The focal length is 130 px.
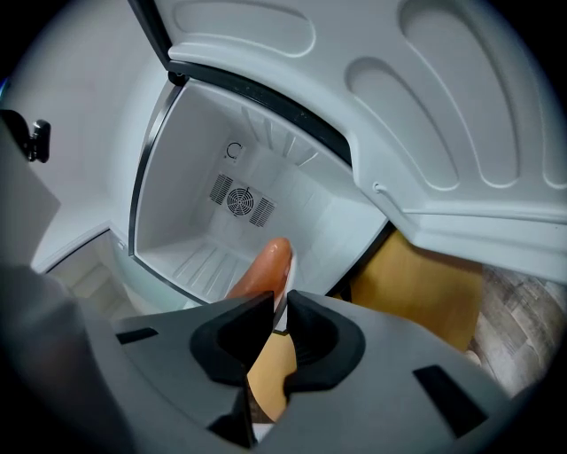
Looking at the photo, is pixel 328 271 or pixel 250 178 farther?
pixel 250 178

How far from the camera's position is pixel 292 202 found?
1.306 feet

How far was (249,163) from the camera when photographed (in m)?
0.35

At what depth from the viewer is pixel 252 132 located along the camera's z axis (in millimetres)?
258

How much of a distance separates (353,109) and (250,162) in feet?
1.06

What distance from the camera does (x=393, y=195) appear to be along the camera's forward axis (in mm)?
99

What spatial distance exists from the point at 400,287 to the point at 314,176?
12.02 inches

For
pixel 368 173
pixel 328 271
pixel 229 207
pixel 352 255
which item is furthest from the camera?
pixel 229 207

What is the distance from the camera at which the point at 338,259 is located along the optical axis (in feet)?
0.86

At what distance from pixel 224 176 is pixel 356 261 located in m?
0.40

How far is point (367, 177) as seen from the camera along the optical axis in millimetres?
98

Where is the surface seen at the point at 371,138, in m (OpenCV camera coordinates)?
(0.076, -0.073, 0.090)

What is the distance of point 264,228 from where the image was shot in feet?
1.38

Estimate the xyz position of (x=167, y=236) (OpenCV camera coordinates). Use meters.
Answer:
(-0.315, 0.031, 0.300)

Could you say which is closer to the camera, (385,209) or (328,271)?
(385,209)

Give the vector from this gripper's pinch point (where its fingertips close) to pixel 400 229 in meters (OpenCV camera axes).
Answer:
(0.131, -0.049, 0.007)

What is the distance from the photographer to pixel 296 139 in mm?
178

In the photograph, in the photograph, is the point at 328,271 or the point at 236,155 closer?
the point at 328,271

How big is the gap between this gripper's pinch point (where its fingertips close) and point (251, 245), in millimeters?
346

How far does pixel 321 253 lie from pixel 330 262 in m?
0.05

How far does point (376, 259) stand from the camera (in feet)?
0.77

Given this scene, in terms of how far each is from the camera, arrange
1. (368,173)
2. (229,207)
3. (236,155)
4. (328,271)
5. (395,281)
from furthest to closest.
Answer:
(229,207), (236,155), (328,271), (395,281), (368,173)

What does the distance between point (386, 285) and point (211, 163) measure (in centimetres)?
50.7

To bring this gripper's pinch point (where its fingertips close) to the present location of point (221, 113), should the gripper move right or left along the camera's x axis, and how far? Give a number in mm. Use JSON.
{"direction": "left", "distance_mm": 120}

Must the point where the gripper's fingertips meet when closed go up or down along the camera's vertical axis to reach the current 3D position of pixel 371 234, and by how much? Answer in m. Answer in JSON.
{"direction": "up", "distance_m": 0.036}

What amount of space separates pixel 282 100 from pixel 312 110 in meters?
0.03

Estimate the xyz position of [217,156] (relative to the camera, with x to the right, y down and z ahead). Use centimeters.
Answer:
(-19.0, -19.9, 34.1)
